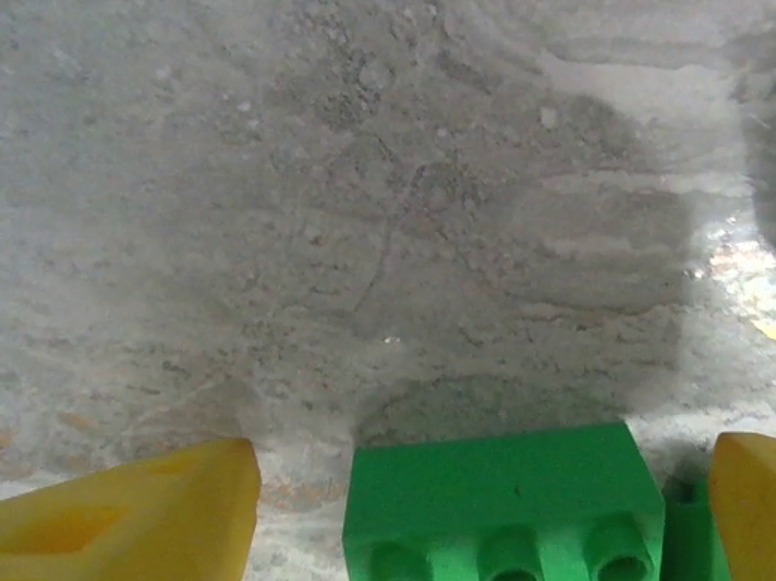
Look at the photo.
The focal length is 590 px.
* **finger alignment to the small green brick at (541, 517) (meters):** right by 0.009, down by 0.002
